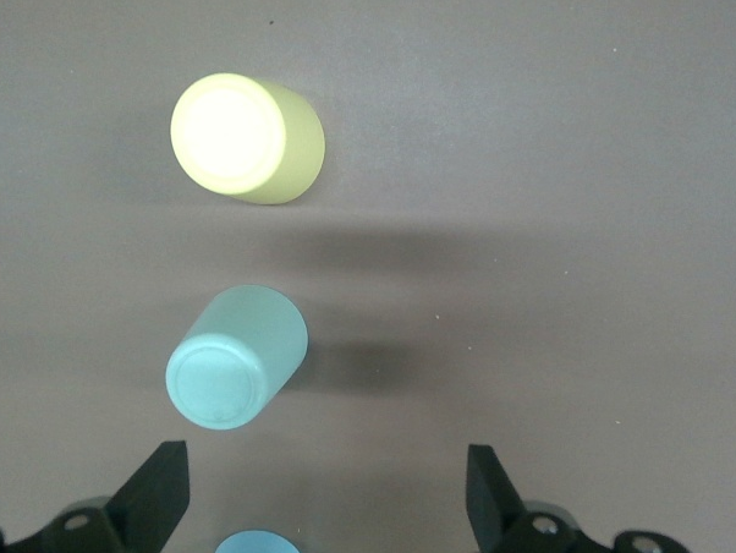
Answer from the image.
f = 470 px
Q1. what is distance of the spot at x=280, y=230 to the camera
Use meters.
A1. It's about 0.317 m away.

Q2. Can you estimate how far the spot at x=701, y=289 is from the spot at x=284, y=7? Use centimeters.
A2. Around 32.6 cm, point to point.

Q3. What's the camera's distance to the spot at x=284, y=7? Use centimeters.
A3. Approximately 28.9 cm.

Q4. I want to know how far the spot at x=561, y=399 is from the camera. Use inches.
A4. It's roughly 13.3 in from the lens.

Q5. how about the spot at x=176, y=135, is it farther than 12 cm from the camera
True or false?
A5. True

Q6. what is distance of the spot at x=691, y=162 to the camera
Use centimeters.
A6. I'd estimate 30.1 cm.

